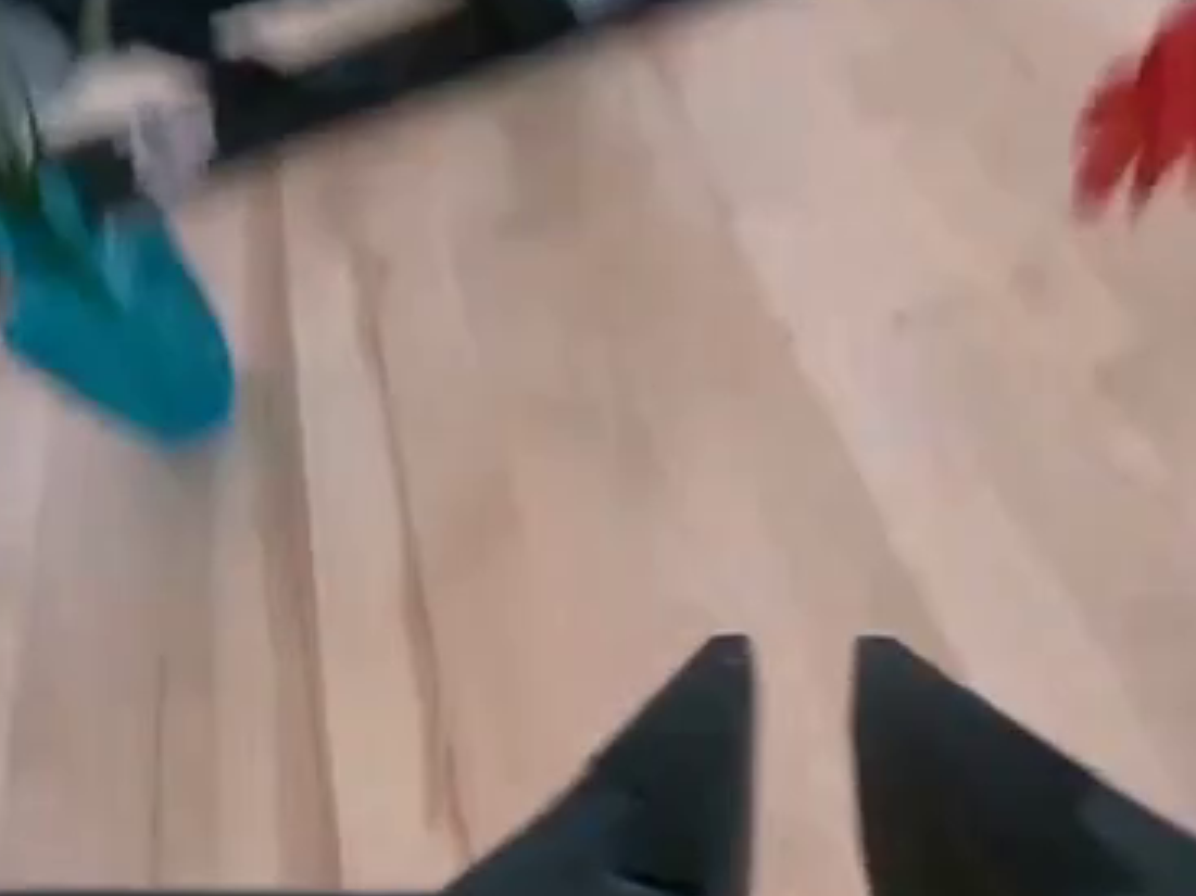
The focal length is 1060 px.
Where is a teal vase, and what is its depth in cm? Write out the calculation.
Position in the image: (118, 311)
Edge pixels: (22, 356), (189, 269)
Span in the image = √((189 − 22)² + (356 − 269)²) = 188 px
Actual span ≈ 8.1 cm
Depth = focal length × actual span / span in the image = 1060 × 8.1 / 188 = 45.7 cm
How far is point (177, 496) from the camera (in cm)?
50.6
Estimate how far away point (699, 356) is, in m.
0.491
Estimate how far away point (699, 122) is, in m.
0.597
